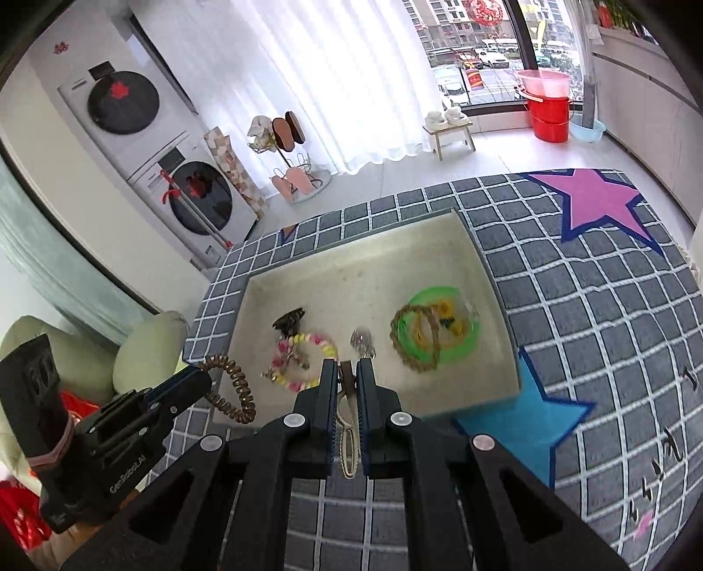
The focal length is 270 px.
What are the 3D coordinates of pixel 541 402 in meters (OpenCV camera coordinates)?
(0.153, 0.080, 0.158)

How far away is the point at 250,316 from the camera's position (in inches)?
13.80

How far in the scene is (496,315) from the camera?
0.655 ft

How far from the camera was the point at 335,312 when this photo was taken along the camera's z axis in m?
0.298

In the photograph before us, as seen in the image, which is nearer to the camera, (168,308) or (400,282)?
(400,282)

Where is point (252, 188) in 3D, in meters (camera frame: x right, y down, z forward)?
(-0.675, -0.821, 1.799)

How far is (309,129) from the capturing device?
1.550 meters

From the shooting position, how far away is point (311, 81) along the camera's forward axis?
1252 millimetres

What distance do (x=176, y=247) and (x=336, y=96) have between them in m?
1.308

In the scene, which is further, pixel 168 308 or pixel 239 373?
pixel 168 308

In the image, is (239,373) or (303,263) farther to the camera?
(303,263)

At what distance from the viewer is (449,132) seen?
126.9cm

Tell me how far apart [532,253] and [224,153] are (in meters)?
1.845

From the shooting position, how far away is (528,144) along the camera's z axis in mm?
1178

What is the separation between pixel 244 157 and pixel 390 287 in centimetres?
199.6

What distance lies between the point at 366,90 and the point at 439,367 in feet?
5.581

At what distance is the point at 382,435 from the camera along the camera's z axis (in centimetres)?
7.3
